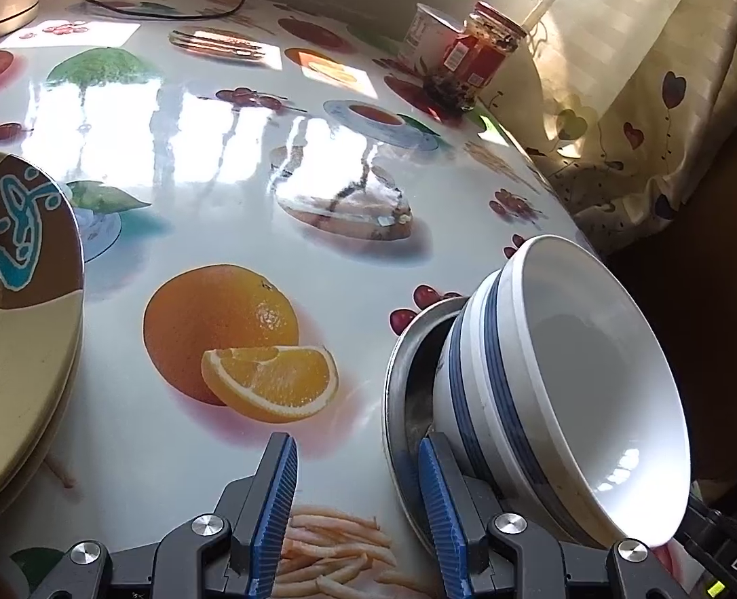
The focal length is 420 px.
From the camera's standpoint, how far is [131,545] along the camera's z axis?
0.319ft

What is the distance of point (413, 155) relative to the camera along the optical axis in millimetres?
323

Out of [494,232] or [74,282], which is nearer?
[74,282]

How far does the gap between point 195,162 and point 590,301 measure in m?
0.21

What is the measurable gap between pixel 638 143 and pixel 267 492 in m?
0.81

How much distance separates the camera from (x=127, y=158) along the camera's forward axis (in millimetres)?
185

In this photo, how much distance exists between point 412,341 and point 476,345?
0.146ft

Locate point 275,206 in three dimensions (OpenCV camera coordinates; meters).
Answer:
(-0.048, -0.050, 0.213)

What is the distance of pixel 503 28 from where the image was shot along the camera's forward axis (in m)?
0.36

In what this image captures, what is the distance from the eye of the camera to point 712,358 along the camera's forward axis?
2.446 feet

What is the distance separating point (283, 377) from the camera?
0.16 metres

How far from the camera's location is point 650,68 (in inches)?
20.12

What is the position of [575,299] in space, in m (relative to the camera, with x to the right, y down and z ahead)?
(0.083, -0.002, 0.153)

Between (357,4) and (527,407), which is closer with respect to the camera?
(527,407)

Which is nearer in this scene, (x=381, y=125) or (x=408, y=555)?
(x=408, y=555)

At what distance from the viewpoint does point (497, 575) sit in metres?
0.06

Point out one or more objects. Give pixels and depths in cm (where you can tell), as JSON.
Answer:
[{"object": "curtain", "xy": [683, 87]}, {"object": "metal dish", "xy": [405, 400]}, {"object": "paper cup", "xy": [429, 37], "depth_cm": 43.6}, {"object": "red jar", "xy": [483, 53], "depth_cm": 38.4}]

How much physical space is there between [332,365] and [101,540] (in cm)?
11.5
